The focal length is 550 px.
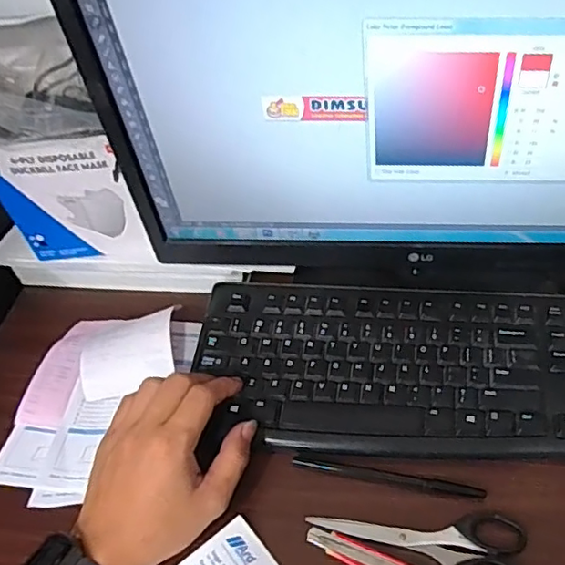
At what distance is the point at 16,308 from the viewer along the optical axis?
23.57 inches

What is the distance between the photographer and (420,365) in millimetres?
439

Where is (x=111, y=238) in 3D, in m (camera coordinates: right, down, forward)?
(-0.146, -0.034, 0.544)

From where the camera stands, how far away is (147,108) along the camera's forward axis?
40.8 centimetres

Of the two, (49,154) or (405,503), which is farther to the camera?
(49,154)

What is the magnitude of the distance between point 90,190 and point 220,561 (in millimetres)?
313

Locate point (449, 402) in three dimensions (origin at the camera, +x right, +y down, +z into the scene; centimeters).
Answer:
(13.4, 9.7, 41.4)

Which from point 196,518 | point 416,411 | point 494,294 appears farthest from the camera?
point 494,294

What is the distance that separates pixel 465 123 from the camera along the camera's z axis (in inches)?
14.36

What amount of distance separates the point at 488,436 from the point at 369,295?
0.541 ft

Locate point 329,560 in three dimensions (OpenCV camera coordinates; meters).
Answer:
(0.034, 0.196, 0.368)

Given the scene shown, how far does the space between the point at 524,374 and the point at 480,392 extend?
4.1 cm

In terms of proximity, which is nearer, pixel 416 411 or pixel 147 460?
pixel 147 460

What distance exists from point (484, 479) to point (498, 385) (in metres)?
0.076

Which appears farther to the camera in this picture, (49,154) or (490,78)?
(49,154)

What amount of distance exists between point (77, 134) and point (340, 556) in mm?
366

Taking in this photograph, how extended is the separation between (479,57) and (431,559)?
32.8 cm

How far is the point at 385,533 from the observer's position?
0.371m

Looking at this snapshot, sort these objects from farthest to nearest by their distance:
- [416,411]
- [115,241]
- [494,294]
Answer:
[115,241]
[494,294]
[416,411]

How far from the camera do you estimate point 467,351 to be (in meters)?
0.439

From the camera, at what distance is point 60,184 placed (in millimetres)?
502

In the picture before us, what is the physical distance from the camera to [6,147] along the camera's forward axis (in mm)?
474

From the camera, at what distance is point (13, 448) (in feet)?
1.558
